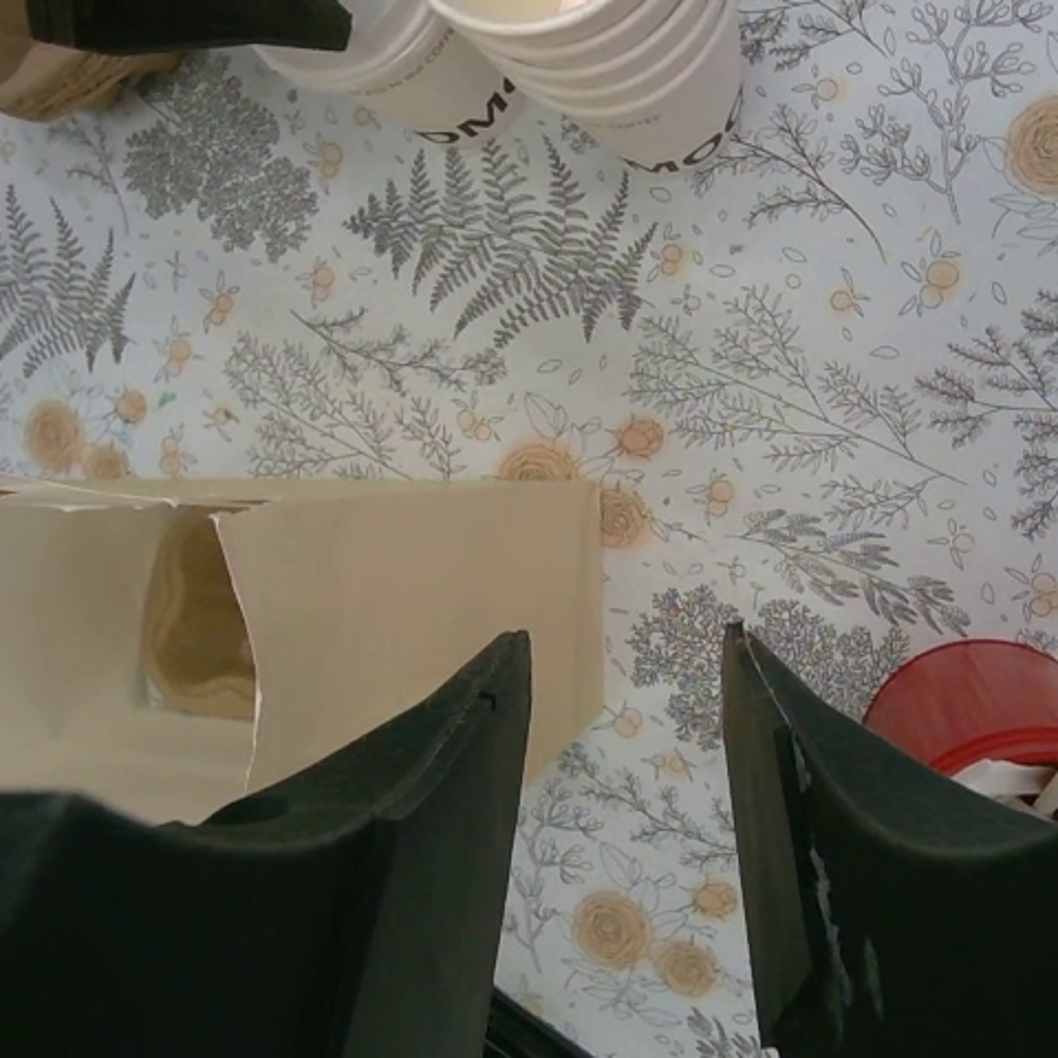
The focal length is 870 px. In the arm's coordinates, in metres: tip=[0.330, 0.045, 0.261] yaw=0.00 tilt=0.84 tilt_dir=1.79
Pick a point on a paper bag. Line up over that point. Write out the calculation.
Paper bag: at (371, 585)
Where the gripper would land: (764, 550)
Gap right in the image ~ -0.069 m
Gap up in the image ~ 0.005 m, ignoring height (the point only appears below the landing spot because of the viewpoint)
Image right, in the arm's axes = (cos(yaw), sin(yaw)) = (cos(0.00), sin(0.00)) = (1.000, 0.000)
Image up, in the arm's axes = (-sin(yaw), cos(yaw)) = (0.000, 1.000)
Move = gap right * image right + gap up * image up = -0.069 * (1.000, 0.000) + 0.005 * (0.000, 1.000) = (-0.069, 0.005) m
Goal = tip + move = (0.330, 0.045) + (-0.069, 0.005) = (0.261, 0.050) m
Distance to move = sqrt((-0.069)**2 + 0.005**2) = 0.069 m
Already lined up (within 0.02 m)? 0.069 >= 0.02, so no
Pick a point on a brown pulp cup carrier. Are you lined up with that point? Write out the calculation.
Brown pulp cup carrier: at (18, 76)
Where the gripper would land: (764, 550)
Gap right in the image ~ -0.335 m
Gap up in the image ~ 0.215 m
Image right, in the arm's axes = (cos(yaw), sin(yaw)) = (cos(0.00), sin(0.00)) = (1.000, 0.000)
Image up, in the arm's axes = (-sin(yaw), cos(yaw)) = (0.000, 1.000)
Move = gap right * image right + gap up * image up = -0.335 * (1.000, 0.000) + 0.215 * (0.000, 1.000) = (-0.335, 0.215) m
Goal = tip + move = (0.330, 0.045) + (-0.335, 0.215) = (-0.005, 0.260) m
Distance to move = sqrt((-0.335)**2 + 0.215**2) = 0.398 m
Lined up (within 0.02 m)? 0.398 >= 0.02, so no
